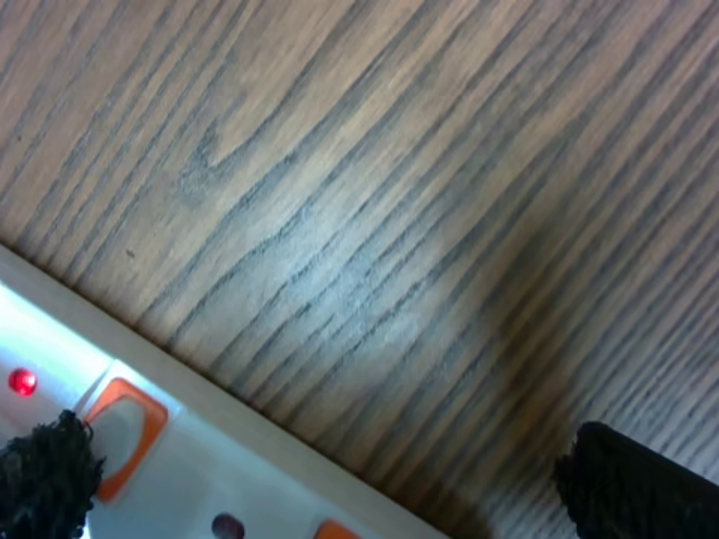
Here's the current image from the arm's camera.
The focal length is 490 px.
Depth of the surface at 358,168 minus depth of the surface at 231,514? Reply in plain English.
The surface at 358,168 is 0.8 inches farther back.
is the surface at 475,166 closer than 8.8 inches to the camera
Yes.
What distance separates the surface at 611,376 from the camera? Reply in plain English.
4.2 inches.
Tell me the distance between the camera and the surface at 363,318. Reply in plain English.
Looks like 4.5 inches.
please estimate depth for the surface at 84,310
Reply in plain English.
4.6 inches or so.
